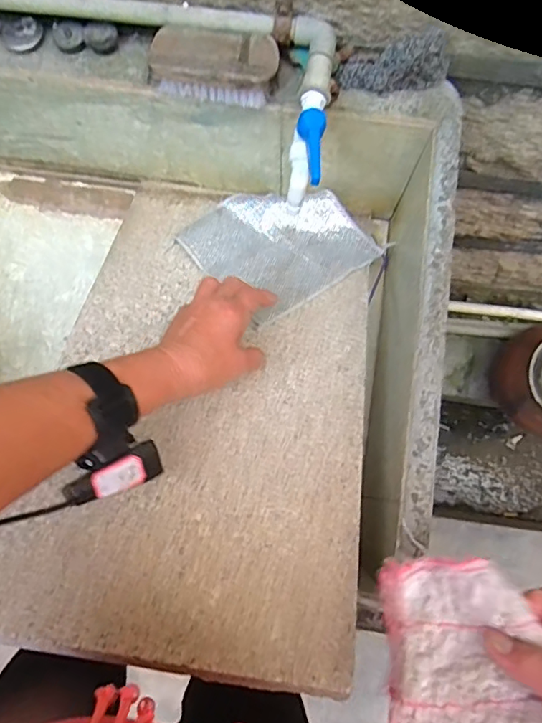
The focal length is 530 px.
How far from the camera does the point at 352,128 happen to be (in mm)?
567

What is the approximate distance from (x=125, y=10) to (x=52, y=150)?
21.9 centimetres

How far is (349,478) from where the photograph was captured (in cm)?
48.0

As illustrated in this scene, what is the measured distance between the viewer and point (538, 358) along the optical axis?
1.088 meters

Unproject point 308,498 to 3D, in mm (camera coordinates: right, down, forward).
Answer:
(33, 121, 468)

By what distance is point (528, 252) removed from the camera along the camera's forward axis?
3.331 ft

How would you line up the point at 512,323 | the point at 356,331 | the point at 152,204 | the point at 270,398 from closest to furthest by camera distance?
the point at 270,398 → the point at 356,331 → the point at 152,204 → the point at 512,323

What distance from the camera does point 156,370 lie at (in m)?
0.399

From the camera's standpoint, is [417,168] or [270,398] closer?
[270,398]

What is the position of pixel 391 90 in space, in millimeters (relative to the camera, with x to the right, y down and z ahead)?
(126, -284, 556)

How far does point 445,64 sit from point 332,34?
4.70 inches

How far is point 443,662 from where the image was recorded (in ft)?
1.103

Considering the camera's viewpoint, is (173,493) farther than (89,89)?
No

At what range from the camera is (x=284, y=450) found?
49.3 centimetres

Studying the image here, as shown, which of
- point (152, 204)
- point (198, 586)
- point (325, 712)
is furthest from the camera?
point (325, 712)

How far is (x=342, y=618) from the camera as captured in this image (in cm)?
41.2

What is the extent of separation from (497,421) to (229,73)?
46.10 inches

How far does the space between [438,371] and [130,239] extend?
1.313 ft

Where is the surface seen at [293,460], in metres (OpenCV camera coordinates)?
(0.021, 0.091, 0.489)

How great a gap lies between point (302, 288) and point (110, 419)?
31.2 centimetres

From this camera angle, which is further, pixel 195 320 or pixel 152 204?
pixel 152 204

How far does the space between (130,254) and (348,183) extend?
282 millimetres

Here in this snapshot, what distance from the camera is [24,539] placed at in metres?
0.437
